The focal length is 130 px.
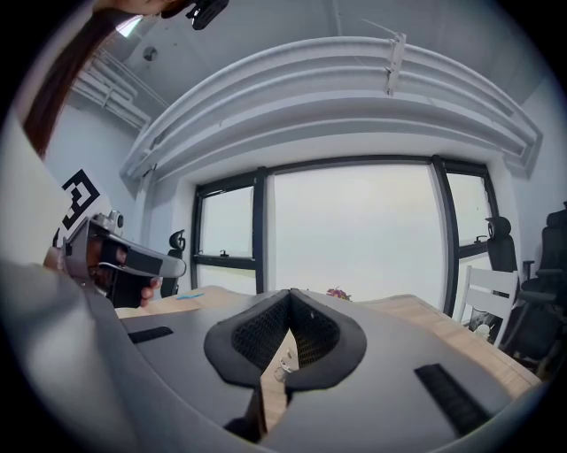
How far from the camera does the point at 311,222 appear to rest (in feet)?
3.653

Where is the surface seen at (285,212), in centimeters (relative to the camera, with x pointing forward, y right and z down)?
(119.1, -1.9, -10.8)

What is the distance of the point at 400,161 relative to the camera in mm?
895

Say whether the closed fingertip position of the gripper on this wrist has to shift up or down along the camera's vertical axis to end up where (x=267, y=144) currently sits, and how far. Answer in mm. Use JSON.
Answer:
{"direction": "up", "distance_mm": 666}

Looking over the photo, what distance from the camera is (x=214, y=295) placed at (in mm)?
716

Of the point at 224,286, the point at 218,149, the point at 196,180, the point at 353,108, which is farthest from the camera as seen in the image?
the point at 196,180

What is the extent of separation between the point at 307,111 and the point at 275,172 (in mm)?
607

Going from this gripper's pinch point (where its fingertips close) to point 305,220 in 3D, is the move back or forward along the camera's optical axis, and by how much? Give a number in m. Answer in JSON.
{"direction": "forward", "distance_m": 1.024}

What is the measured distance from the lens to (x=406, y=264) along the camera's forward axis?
0.837 metres

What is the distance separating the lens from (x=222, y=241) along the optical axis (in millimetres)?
1316

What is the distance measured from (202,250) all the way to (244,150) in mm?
1182

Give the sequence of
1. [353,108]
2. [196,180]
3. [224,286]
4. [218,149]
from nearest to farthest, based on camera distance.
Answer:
[353,108] < [218,149] < [224,286] < [196,180]

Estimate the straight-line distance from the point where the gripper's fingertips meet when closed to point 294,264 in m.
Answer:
1.045

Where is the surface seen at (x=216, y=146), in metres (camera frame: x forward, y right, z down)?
(1.091, -0.687, -0.757)

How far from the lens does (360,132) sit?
73.8 cm

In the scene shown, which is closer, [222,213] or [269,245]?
[269,245]

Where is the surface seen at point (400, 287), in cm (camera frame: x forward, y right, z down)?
(82.7, 90.0, 50.9)

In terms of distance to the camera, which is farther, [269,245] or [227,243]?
[227,243]

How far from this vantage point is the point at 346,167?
3.520 feet

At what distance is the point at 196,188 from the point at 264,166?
37.51 inches

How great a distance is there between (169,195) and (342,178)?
6.178 feet

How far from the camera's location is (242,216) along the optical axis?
1270 millimetres

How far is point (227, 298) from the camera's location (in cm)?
69.9

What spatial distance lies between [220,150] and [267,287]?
1.329m

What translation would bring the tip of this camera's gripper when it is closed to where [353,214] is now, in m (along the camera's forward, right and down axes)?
(0.912, 0.534, -0.136)

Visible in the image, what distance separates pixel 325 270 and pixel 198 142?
5.438ft

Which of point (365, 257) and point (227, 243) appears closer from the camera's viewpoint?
point (365, 257)
